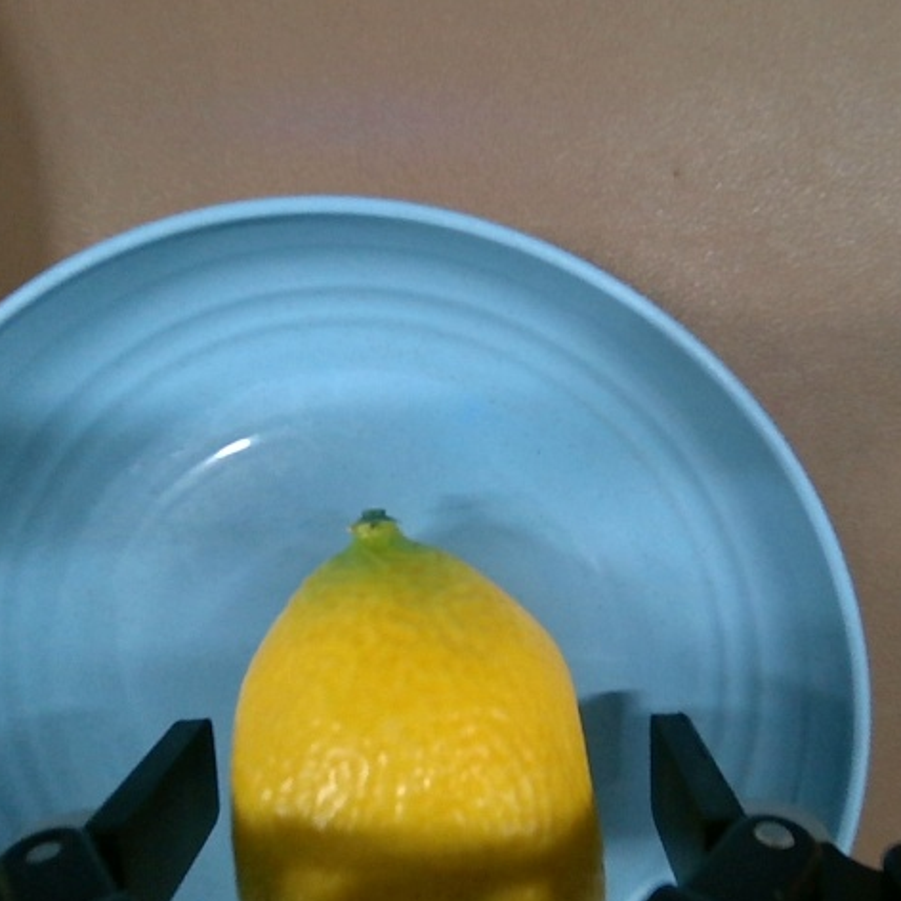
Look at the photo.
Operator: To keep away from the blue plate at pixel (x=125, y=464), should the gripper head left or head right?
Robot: right
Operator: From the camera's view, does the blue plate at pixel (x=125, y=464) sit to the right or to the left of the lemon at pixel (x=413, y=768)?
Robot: left
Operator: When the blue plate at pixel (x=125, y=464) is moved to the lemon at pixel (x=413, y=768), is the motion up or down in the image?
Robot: down
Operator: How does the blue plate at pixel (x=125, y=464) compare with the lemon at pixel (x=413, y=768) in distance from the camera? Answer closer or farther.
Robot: farther
